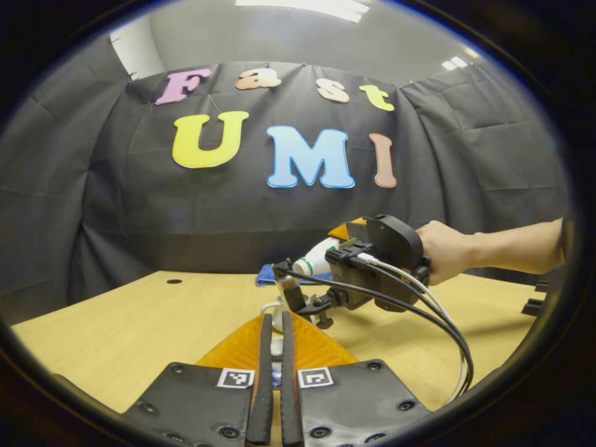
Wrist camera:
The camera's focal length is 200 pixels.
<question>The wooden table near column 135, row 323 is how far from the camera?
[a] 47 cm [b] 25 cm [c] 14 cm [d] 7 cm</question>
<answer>[b]</answer>
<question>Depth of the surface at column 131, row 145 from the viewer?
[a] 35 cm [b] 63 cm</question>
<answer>[b]</answer>
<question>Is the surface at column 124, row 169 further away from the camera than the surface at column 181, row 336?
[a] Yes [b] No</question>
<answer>[a]</answer>
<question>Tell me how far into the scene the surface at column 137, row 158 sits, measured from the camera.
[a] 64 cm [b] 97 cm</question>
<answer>[a]</answer>
